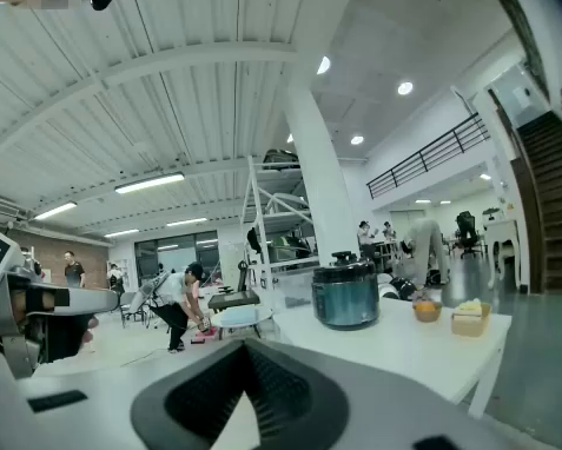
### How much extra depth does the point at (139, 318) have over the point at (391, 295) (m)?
1.84 m

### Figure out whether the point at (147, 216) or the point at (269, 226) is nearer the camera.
the point at (269, 226)

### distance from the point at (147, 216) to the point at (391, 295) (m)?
5.45 m

